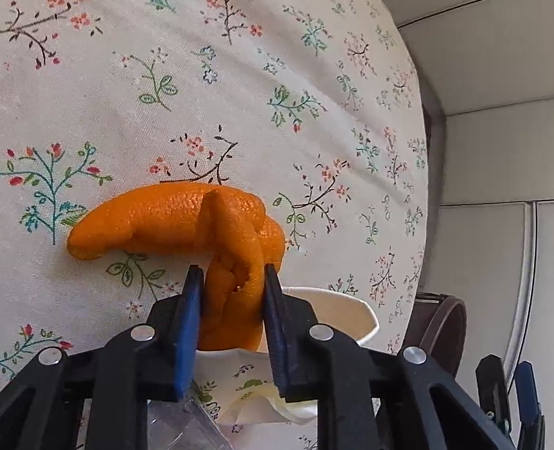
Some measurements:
(1) what depth is the floral table near <39, 70> at
A) 16.2 cm
B) 28.7 cm
C) 50.7 cm
D) 9.2 cm
Solution: D
(2) Distance from camera to the spot at <451, 169>: does it exceed 37 cm?
A) No
B) Yes
Solution: B
(3) Which is at less depth: the spot at <72, 181> or the spot at <166, 285>?
A) the spot at <166, 285>
B) the spot at <72, 181>
Solution: B
(4) From this vantage point, how far off is the spot at <72, 338>?
A) 5.0 cm
B) 10.8 cm
Solution: B
(5) What's the range from the camera to the spot at <127, 214>?
A) 6.9 cm
B) 10.9 cm
Solution: B
(6) In the actual world, the spot at <361, 195> is how far from the floral table near <39, 70>?
A) 16.3 cm
B) 23.6 cm
Solution: B
